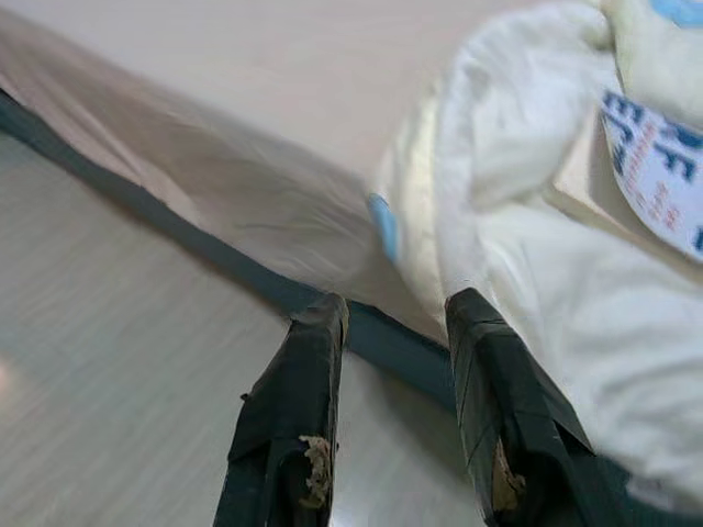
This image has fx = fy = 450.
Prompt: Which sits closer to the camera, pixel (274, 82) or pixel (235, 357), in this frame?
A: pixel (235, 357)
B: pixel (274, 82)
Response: B

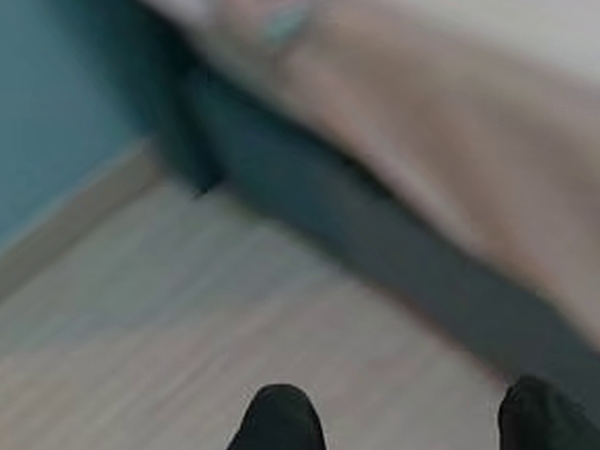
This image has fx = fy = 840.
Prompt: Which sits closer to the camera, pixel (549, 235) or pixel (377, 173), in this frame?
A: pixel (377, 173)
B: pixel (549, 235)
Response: B

